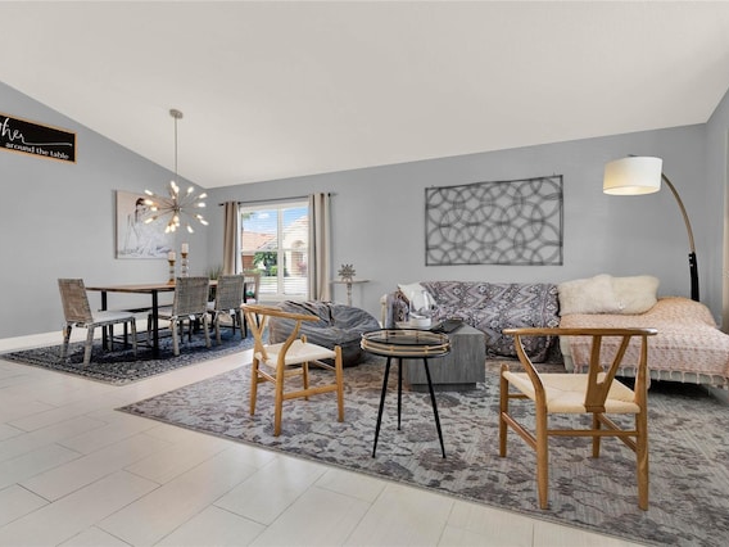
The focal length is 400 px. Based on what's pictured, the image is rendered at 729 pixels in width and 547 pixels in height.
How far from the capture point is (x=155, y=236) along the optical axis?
246 inches

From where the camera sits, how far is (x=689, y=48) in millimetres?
3130

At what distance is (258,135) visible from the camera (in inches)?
204

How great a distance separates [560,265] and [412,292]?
176 cm

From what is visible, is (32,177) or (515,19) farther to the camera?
(32,177)

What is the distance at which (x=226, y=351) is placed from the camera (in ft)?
14.7

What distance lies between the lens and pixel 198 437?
227cm

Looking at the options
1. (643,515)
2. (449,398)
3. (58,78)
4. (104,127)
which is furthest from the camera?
(104,127)

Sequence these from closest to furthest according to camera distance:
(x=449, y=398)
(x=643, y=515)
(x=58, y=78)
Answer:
1. (x=643, y=515)
2. (x=449, y=398)
3. (x=58, y=78)

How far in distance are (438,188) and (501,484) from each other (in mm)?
4132

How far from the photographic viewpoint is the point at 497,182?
5.01m

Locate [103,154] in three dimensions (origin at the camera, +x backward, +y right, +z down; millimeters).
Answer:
(-5532, -3630, -1651)

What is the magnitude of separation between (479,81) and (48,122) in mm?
5133

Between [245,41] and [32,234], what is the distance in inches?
142

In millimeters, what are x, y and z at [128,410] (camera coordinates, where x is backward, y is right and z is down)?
(-2675, -1581, 917)

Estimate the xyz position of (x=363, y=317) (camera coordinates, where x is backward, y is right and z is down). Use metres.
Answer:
(-4.14, -0.01, 0.45)

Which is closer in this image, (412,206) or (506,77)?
(506,77)

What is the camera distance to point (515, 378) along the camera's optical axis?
1908mm

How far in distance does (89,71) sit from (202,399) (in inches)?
147

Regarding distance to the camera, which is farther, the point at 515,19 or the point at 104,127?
the point at 104,127

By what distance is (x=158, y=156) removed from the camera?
602 centimetres

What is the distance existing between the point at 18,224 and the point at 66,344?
5.97 ft

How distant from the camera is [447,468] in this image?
1.91 m
